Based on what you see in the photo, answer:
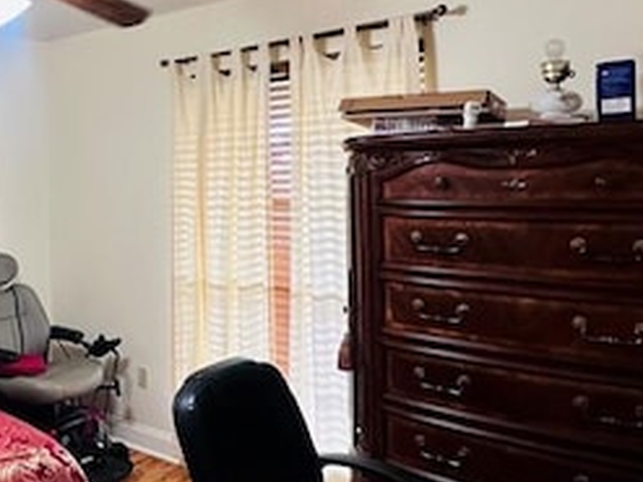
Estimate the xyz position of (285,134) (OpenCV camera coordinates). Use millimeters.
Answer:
(-191, -507, 3270)

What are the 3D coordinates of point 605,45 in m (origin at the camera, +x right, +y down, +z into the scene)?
(0.92, -0.68, 2.66)

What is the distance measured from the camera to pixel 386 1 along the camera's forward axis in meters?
2.99

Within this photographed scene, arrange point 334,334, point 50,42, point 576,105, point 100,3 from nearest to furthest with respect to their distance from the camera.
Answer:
point 100,3
point 576,105
point 334,334
point 50,42

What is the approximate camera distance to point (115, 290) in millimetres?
3849

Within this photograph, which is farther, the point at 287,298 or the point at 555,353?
the point at 287,298

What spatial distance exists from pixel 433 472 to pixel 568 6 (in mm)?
1678

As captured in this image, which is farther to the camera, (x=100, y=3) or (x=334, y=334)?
(x=334, y=334)

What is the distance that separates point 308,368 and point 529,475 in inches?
47.3

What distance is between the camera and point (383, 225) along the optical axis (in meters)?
2.42

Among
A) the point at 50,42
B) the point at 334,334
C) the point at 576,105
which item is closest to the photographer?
the point at 576,105

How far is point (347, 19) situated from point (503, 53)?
663 mm

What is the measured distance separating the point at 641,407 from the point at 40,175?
10.6 ft

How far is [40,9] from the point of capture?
3217mm

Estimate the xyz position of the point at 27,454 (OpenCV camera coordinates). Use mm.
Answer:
(-849, 624, 1884)

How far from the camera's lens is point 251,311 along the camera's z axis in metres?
3.42

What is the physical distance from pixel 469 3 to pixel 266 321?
1.64m

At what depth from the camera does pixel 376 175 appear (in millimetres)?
2421

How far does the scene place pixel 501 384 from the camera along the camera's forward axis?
89.9 inches

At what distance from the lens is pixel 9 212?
149 inches

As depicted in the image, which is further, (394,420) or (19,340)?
(19,340)

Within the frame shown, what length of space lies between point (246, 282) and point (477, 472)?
1446 millimetres

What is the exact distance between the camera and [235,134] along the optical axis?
3.35 meters
